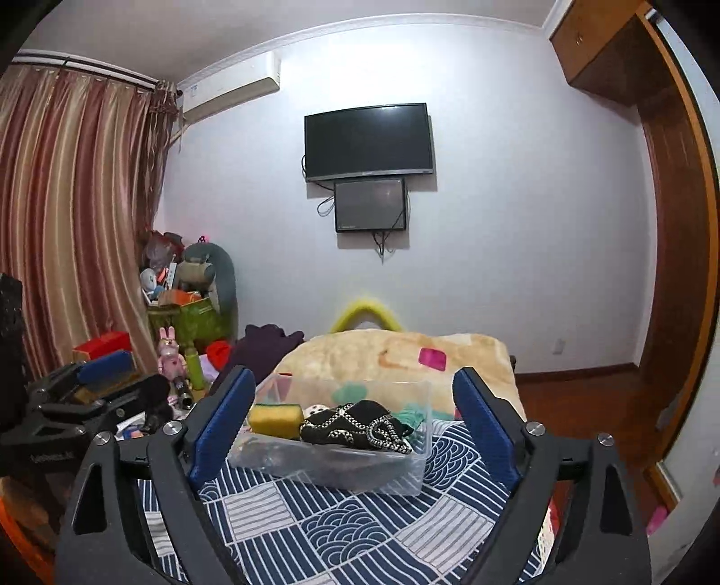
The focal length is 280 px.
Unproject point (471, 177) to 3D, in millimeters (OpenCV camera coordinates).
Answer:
(663, -678, 1344)

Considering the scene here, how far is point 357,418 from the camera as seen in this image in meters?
0.302

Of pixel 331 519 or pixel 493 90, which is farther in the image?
pixel 493 90

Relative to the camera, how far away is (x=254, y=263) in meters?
1.759

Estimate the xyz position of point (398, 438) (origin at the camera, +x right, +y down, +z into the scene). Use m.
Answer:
(0.049, 0.150, 0.269)

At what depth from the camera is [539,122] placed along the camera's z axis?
1141 millimetres

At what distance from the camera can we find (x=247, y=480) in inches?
11.02

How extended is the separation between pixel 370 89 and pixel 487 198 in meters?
0.958

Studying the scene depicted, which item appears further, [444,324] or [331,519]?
[444,324]

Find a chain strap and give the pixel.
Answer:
(356, 425)

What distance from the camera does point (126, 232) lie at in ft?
4.556

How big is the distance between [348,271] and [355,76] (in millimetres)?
1265

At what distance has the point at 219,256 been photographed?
5.570 ft

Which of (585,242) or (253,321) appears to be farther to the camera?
(253,321)

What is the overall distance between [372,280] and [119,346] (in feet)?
4.489

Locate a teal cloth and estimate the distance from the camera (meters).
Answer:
(412, 416), 0.365 meters

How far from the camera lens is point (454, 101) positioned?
1249mm

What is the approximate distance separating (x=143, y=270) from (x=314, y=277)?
4.343 ft

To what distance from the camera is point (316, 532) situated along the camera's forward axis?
0.209 metres
